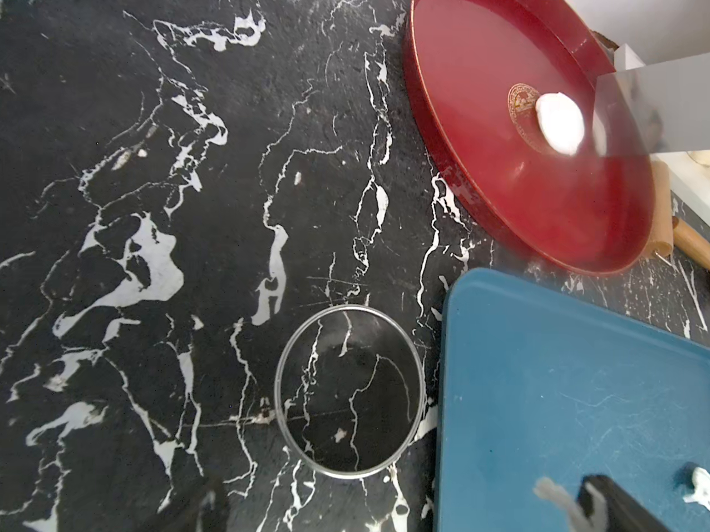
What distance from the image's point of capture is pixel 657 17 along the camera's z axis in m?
0.444

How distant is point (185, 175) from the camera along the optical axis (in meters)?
0.199

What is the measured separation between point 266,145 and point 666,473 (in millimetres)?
375

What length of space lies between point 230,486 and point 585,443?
0.758 feet

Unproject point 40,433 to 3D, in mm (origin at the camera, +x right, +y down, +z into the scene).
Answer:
(-113, 58, 151)

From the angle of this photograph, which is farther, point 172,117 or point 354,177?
point 354,177

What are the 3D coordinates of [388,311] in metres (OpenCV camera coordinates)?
(0.021, 0.026, 0.219)

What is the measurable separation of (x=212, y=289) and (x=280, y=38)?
0.514 feet

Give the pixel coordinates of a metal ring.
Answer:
[278, 391]

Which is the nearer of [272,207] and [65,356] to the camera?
[65,356]

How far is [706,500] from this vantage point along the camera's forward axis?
10.56 inches

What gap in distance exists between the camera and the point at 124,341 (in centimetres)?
16.9

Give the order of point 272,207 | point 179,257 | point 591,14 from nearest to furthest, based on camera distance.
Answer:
1. point 179,257
2. point 272,207
3. point 591,14

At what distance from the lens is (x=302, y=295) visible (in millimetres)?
203

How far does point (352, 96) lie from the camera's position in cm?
25.7

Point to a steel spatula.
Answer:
[693, 109]

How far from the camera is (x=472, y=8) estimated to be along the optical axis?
34.7 cm

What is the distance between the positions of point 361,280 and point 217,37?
152 millimetres

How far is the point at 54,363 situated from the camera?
15.9 cm
